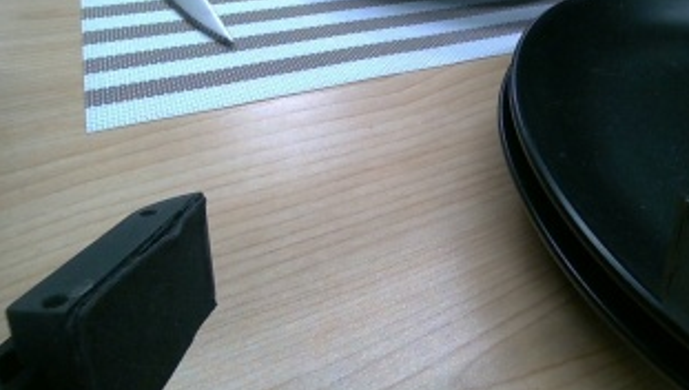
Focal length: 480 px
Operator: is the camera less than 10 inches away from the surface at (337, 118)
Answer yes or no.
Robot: yes
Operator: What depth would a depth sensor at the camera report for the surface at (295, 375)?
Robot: around 5.0 inches
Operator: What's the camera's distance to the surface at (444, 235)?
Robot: around 6.1 inches
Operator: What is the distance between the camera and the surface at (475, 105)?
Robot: around 7.9 inches
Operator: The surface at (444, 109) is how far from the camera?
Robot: around 7.8 inches
